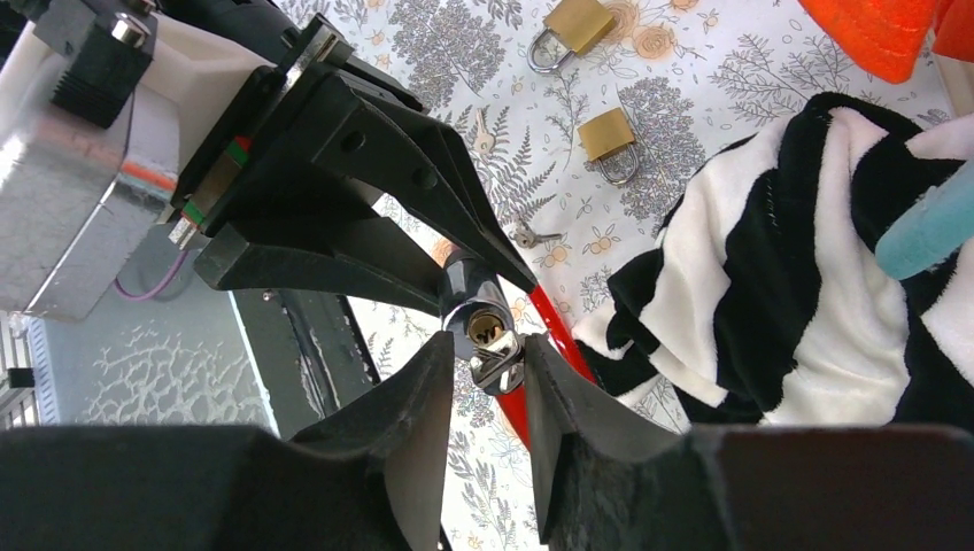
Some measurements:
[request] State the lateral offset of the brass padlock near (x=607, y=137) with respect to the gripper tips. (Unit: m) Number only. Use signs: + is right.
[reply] 0.089
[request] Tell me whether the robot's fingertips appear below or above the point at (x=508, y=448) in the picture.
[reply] above
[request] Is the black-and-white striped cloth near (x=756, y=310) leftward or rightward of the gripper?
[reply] right
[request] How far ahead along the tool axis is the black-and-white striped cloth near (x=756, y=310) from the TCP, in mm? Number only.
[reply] 78
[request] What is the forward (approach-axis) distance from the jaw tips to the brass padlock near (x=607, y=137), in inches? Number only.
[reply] 9.8
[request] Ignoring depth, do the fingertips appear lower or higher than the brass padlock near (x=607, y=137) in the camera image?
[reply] lower
